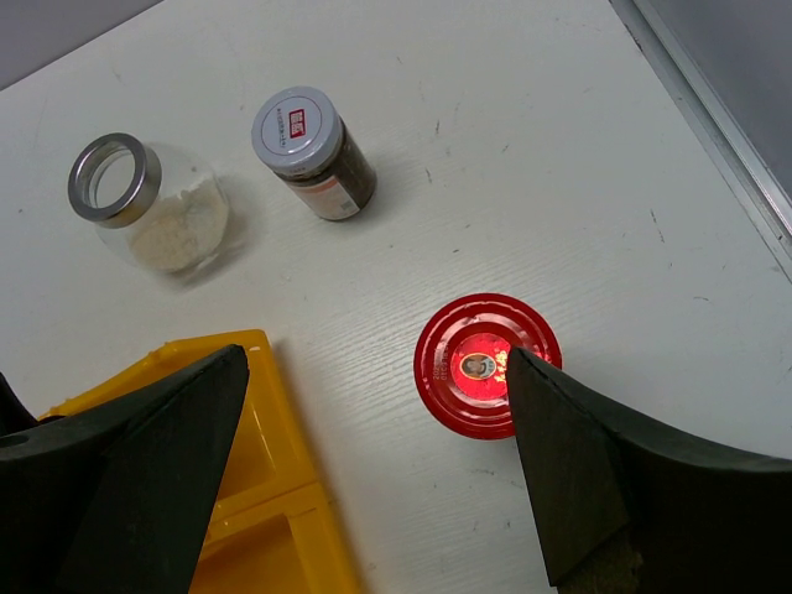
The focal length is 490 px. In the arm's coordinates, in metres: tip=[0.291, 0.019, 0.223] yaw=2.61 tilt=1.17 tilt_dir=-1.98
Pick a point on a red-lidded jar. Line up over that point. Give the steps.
Red-lidded jar: pixel (465, 343)
Going straight down, the gripper lands at: (428, 384)
Gap right in the image ≈ 0.018 m
Gap up in the image ≈ 0.019 m
Image right, in the arm's axes = (cos(yaw), sin(yaw)) = (cos(2.61), sin(2.61)) = (-0.862, 0.507)
Image up, in the arm's axes = (-sin(yaw), cos(yaw)) = (-0.507, -0.862)
Move = gap right × image right + gap up × image up = 0.018 × (-0.862, 0.507) + 0.019 × (-0.507, -0.862) = (-0.025, -0.007) m
Goal = tip + move = (0.291, 0.019) + (-0.025, -0.007) = (0.266, 0.012) m
Length of the move = √((-0.025)² + (-0.007)²) = 0.026 m
Lined up already (within 0.02 m)? 0.026 ≥ 0.02, so no
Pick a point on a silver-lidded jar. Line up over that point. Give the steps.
Silver-lidded jar: pixel (303, 141)
Going straight down, the gripper lands at: (428, 384)
Gap right in the image ≈ -0.089 m
Gap up in the image ≈ 0.163 m
Image right, in the arm's axes = (cos(yaw), sin(yaw)) = (cos(2.61), sin(2.61)) = (-0.862, 0.507)
Image up, in the arm's axes = (-sin(yaw), cos(yaw)) = (-0.507, -0.862)
Move = gap right × image right + gap up × image up = -0.089 × (-0.862, 0.507) + 0.163 × (-0.507, -0.862) = (-0.006, -0.186) m
Goal = tip + move = (0.291, 0.019) + (-0.006, -0.186) = (0.285, -0.167) m
Length of the move = √((-0.006)² + (-0.186)²) = 0.186 m
Lined up already (within 0.02 m)? 0.186 ≥ 0.02, so no
